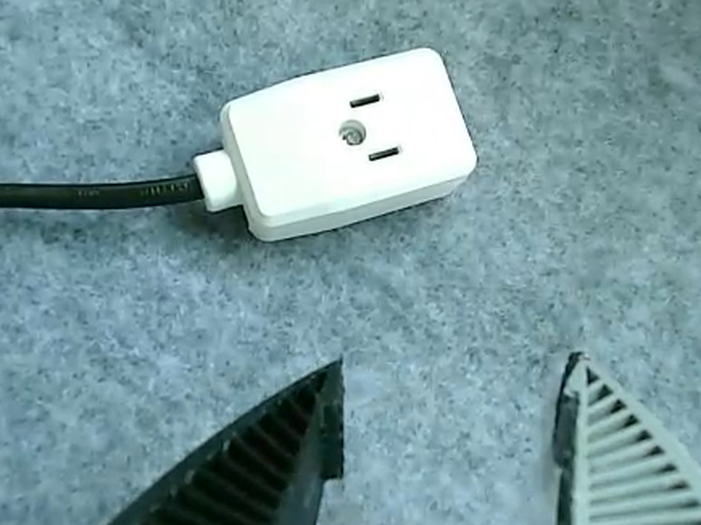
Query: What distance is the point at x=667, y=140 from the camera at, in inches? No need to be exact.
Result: 7 inches
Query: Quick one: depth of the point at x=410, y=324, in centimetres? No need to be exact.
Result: 16 centimetres
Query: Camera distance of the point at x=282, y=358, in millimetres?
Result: 159 millimetres
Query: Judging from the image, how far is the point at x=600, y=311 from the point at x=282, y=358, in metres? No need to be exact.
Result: 0.08 metres
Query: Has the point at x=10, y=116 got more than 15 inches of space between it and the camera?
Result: Nope
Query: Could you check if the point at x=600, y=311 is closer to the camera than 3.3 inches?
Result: Nope
